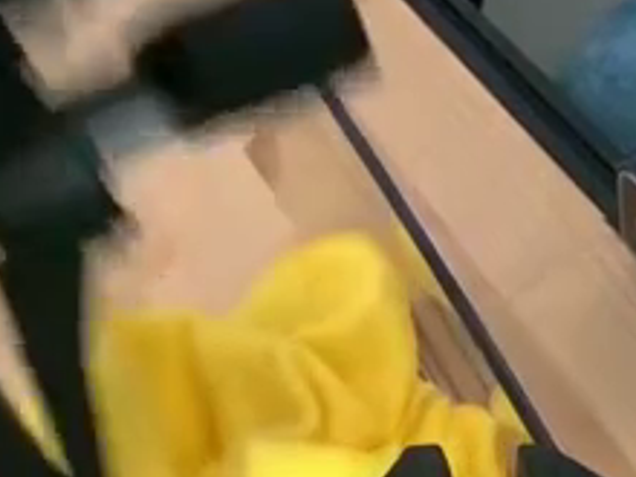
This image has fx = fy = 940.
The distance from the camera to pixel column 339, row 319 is 11 inches.
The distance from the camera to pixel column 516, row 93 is 14 inches.
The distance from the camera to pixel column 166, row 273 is 15 inches.
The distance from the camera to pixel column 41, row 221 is 7 inches.
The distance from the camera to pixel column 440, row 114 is 15 inches.
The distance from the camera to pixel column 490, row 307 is 13 inches.
